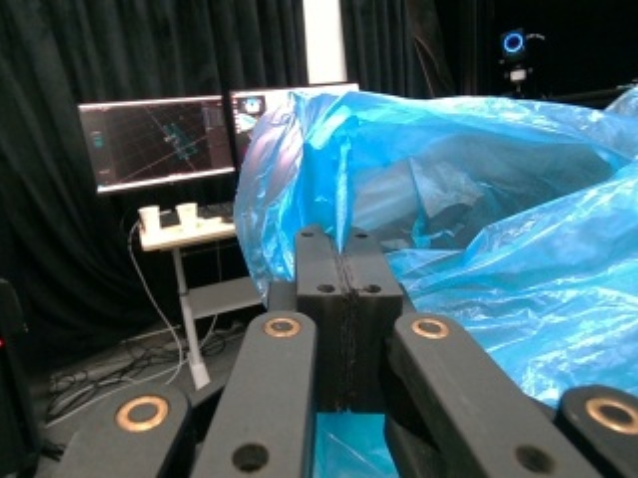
<question>When you look at this photo, can you tell me which of the two, pixel <100, 104> or pixel <369, 74>, is positioned farther away from the camera that took it?</question>
<answer>pixel <369, 74></answer>
<question>Camera-to-pixel <80, 295> range? Give it in metres.</question>
<answer>approx. 1.96 m</answer>
<question>Which one is less deep in the scene, pixel <102, 62> or pixel <373, 381>?</question>
<answer>pixel <373, 381></answer>
<question>How far does the camera sit from pixel <14, 68>? Give it in metres.</question>
<answer>approx. 1.72 m</answer>
<question>camera to pixel <124, 160> distance pls
Give it in metres.</question>
<answer>approx. 1.73 m</answer>
